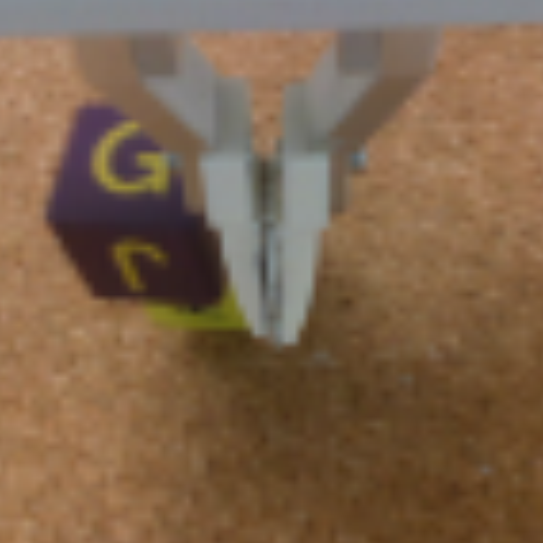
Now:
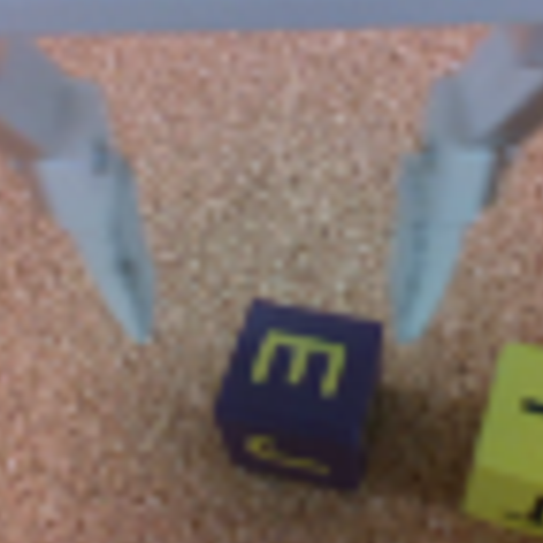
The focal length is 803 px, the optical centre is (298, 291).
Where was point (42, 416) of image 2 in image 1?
out of view
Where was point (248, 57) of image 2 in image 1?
out of view
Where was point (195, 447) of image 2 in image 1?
out of view
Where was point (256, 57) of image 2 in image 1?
out of view
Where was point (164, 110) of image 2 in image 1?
out of view
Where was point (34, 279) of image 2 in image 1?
out of view
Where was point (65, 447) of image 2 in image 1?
out of view
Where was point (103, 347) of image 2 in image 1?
out of view
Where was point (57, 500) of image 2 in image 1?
out of view
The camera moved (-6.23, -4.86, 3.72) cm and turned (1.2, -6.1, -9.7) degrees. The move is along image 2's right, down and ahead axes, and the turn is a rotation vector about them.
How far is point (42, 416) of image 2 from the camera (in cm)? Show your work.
Match in image 1: out of view, so can't triangulate
Depth ~ 23.2 cm
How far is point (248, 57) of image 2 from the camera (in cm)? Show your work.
Match in image 1: out of view, so can't triangulate
Depth ~ 31.1 cm
